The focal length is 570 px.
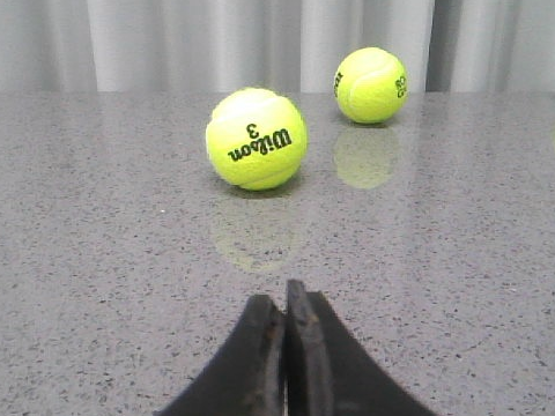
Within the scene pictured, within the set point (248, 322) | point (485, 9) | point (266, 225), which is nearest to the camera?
point (248, 322)

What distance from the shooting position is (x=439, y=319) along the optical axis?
25.4cm

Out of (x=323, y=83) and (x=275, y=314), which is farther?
(x=323, y=83)

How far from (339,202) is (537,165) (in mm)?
166

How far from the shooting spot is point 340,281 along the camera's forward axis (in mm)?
283

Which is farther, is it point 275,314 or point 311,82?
point 311,82

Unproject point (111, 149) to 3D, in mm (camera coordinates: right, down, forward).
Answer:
(-134, -47, 461)

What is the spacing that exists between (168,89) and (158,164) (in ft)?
0.798

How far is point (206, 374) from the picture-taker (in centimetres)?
8.5

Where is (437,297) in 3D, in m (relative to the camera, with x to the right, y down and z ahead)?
(0.076, 0.042, 0.270)

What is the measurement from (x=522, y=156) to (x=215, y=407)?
42.4 centimetres

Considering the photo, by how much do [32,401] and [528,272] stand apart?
0.766 feet

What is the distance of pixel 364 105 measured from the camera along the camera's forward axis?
1.615 ft

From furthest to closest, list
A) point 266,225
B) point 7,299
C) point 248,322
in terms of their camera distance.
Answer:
point 266,225 → point 7,299 → point 248,322

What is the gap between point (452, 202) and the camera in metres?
0.367

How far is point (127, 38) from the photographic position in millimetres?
613

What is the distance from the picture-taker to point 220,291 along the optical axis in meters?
0.274

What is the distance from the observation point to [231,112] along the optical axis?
35.3 cm

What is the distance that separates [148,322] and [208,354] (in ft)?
0.118

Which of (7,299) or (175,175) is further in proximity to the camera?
(175,175)

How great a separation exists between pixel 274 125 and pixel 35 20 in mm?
403

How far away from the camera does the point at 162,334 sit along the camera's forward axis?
24.5 cm

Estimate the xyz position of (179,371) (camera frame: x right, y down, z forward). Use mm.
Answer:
(-38, 64, 224)
